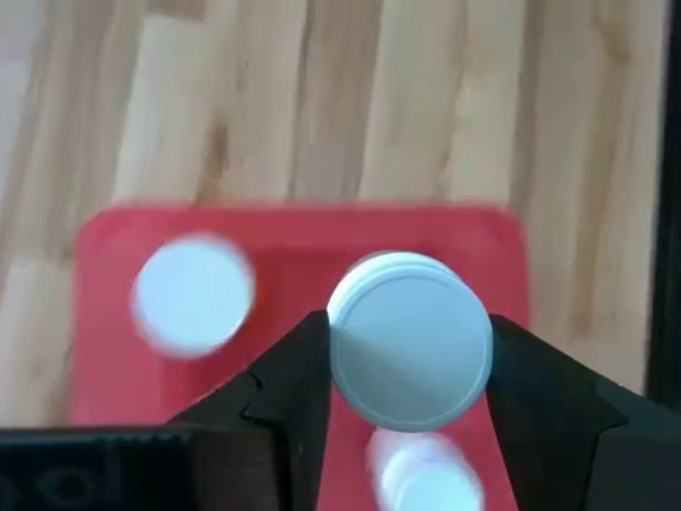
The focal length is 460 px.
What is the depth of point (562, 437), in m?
0.070
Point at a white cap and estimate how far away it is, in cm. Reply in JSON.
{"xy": [193, 290], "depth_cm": 18.1}
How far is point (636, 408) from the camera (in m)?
0.064
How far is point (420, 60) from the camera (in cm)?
27.0
